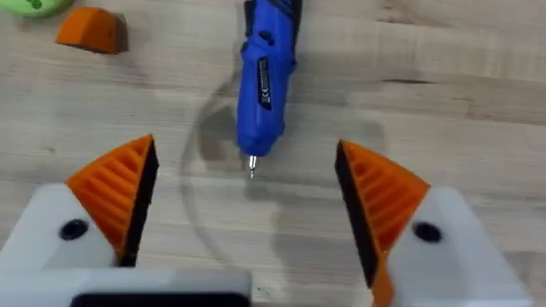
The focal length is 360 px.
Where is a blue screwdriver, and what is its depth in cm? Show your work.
Pixel: (273, 8)
Endpoints: (243, 66), (293, 70)
Size in pixels = √((293 - 243)² + (70 - 66)²) = 50 px
True size ≈ 5.0 cm
Depth = focal length × true size / size in pixels = 360 × 5.0 / 50 = 36.0 cm
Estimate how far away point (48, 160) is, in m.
0.394
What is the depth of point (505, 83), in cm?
38.4
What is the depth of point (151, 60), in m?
0.381
